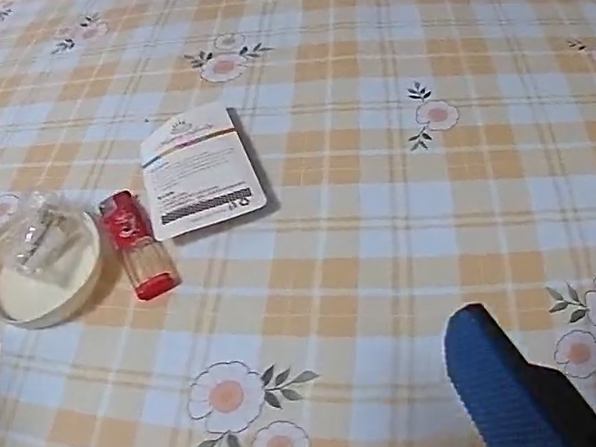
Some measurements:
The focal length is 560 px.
Input: Looking from the bottom of the picture upward, is the red lighter seen later than the white printed card at (x=207, y=175)?
Output: no
Input: In a top-to-bottom list of what's in the photo, would the white printed card at (x=207, y=175) be placed after the red lighter?
Output: no
